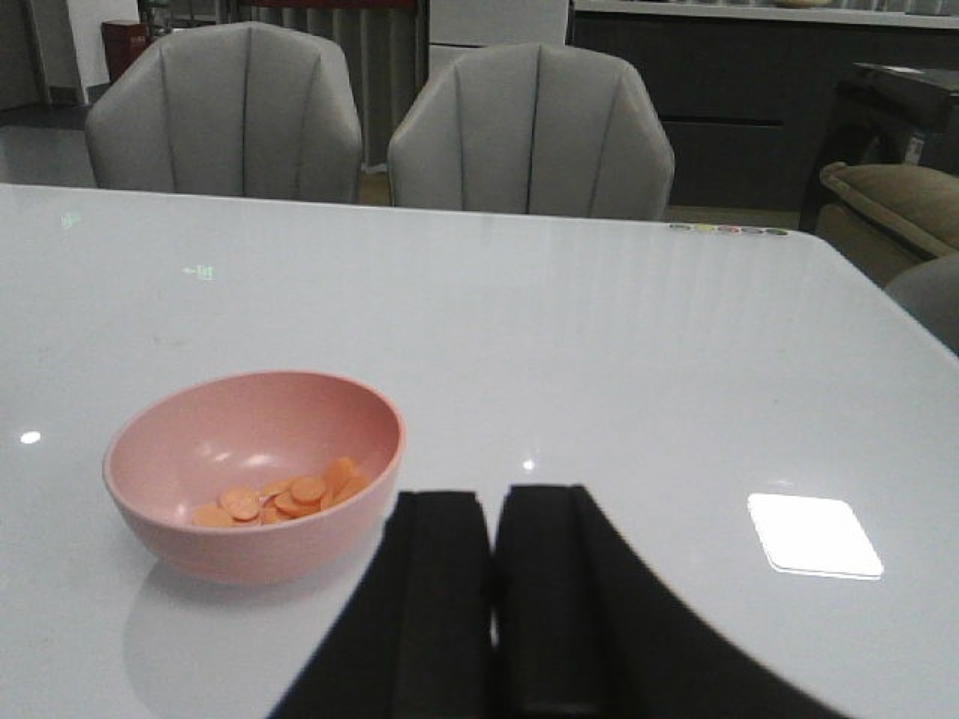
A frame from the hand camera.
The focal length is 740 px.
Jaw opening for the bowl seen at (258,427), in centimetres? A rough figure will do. 12 centimetres wide.
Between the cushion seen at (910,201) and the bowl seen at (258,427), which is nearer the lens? That would be the bowl.
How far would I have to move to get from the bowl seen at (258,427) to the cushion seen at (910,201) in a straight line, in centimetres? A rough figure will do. Approximately 136 centimetres.
